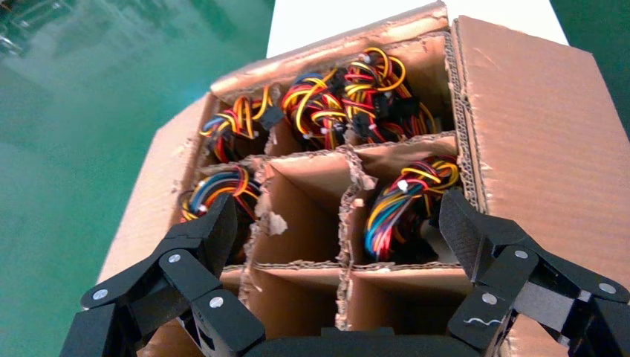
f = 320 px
Looking at this photo, is the surface at (50, 208) or the surface at (361, 148) farther from where the picture was taken?
The surface at (50, 208).
How far does the camera sit from the surface at (482, 163)?
About 0.19 metres.
Compute the depth of the surface at (44, 189) in camera coordinates.
About 2.16 metres.
I need the depth offset of the surface at (105, 68) relative to the surface at (40, 180), please.
About 0.44 metres.
